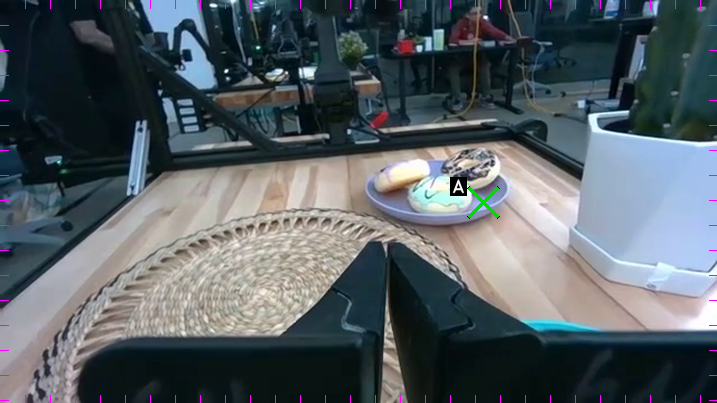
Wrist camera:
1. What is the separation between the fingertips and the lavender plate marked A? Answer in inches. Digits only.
16.2
